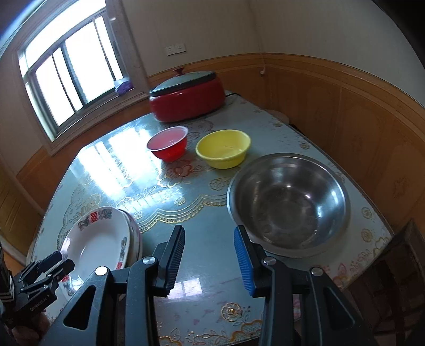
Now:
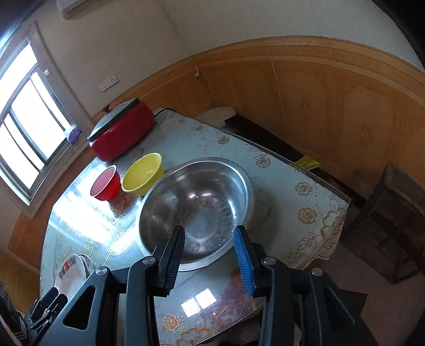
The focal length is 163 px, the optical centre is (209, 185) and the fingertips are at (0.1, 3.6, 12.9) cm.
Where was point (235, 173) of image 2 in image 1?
[334, 182]
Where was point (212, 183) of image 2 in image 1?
[304, 182]
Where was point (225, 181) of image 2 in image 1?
[319, 185]
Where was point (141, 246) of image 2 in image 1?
[230, 215]
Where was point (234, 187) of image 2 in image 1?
[328, 194]
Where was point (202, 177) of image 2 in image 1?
[298, 173]
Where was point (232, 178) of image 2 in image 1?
[329, 185]
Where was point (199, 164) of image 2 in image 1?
[301, 160]
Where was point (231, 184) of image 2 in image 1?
[326, 189]
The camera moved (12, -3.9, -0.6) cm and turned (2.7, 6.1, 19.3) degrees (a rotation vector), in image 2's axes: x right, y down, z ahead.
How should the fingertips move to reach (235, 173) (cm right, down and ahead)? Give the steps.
In image 1: (334, 182)
Lens distortion: too large to triangulate
Estimated depth ≈ 22.2 cm
Right of the camera = (x − centre x) × depth ÷ focal length = (235 − 209) × 22.2 ÷ 163 = 3.5 cm
Down from the camera = (y − centre y) × depth ÷ focal length = (173 − 185) × 22.2 ÷ 163 = -1.6 cm
Offset = (right, down, depth) − fingertips = (3.5, -1.6, 22.2) − (0.1, 3.6, 12.9) = (3.4, -5.2, 9.3) cm
Would the fingertips close on that exact spot? no
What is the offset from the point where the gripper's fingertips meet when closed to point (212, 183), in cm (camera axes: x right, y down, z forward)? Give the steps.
In image 1: (304, 182)
Lens distortion: too large to triangulate
Estimated depth ≈ 26.3 cm
Right of the camera = (x − centre x) × depth ÷ focal length = (212 − 209) × 26.3 ÷ 163 = 0.5 cm
Down from the camera = (y − centre y) × depth ÷ focal length = (183 − 185) × 26.3 ÷ 163 = -0.3 cm
Offset = (right, down, depth) − fingertips = (0.5, -0.3, 26.3) − (0.1, 3.6, 12.9) = (0.4, -3.9, 13.4) cm
Would the fingertips close on that exact spot? no
